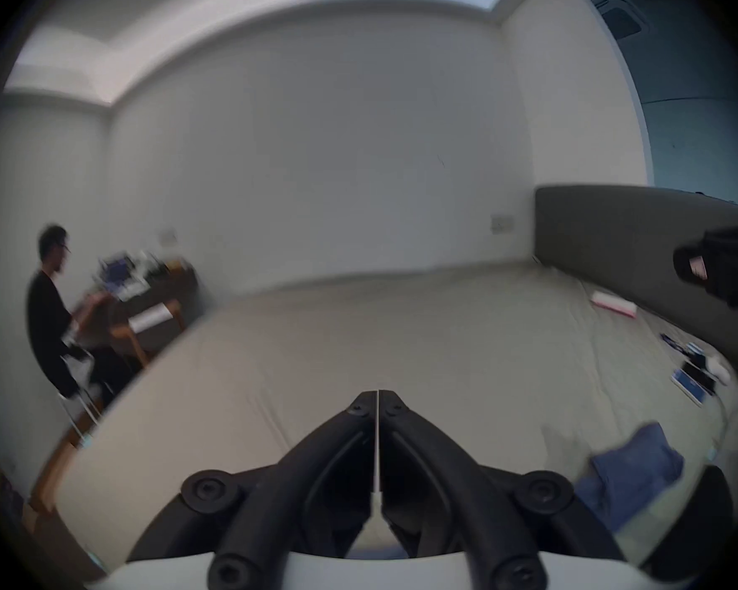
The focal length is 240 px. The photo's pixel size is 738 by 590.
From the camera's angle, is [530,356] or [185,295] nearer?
[530,356]

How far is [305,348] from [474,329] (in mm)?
530

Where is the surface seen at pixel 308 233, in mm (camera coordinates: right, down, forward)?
(-343, -346, 1276)

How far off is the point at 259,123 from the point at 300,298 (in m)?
1.045

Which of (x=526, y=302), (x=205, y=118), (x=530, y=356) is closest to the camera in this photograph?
(x=530, y=356)

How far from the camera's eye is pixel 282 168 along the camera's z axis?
114.0cm

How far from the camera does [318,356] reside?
2.197 feet

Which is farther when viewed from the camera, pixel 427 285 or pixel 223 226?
pixel 223 226

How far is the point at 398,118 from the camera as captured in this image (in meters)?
1.072

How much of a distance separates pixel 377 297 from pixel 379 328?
0.264m

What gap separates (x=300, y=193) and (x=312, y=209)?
11.3 centimetres

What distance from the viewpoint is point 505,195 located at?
1237mm

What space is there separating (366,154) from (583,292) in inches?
50.62

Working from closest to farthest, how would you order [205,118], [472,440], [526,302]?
[472,440], [526,302], [205,118]

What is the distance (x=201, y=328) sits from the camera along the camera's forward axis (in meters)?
0.928

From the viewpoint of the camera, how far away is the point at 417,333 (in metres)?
0.718

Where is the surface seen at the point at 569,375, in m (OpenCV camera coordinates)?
(0.476, 0.197, 0.412)

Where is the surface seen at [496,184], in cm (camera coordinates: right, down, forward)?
(78.0, -67.7, 121.3)

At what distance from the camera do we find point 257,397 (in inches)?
20.20

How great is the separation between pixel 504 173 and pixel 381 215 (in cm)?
83.1

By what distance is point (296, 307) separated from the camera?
3.402ft

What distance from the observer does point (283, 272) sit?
1.347 metres

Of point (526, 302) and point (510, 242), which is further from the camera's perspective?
point (510, 242)
